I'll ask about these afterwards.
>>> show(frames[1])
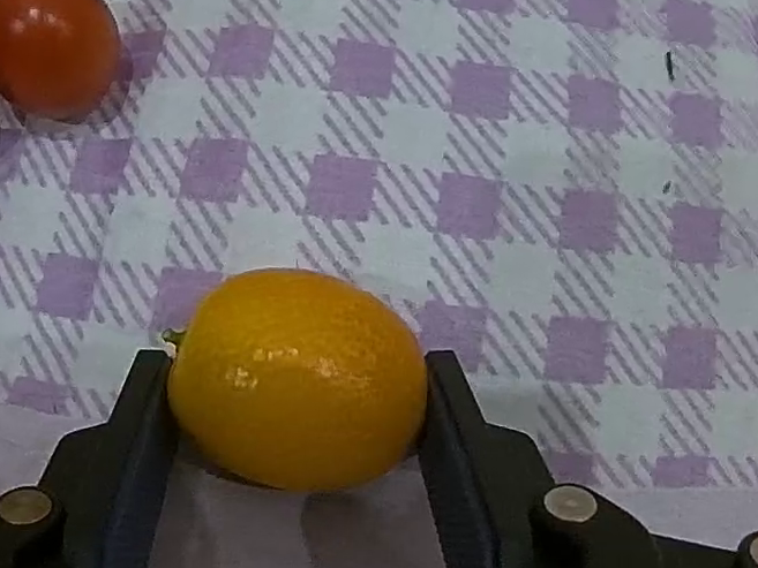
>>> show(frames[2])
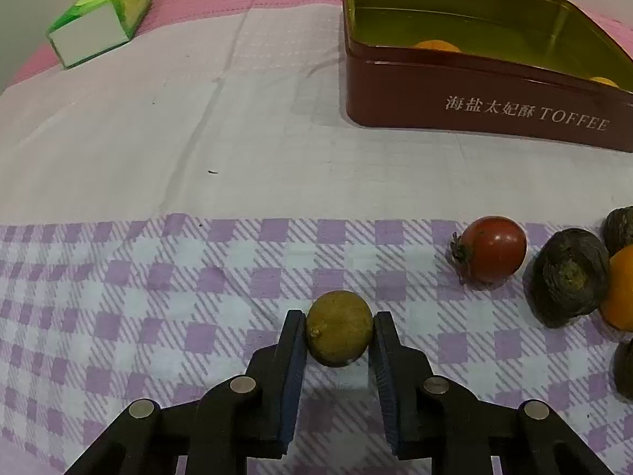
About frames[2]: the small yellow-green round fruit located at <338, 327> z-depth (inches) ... 4
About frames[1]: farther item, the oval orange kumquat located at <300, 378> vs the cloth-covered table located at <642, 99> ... cloth-covered table
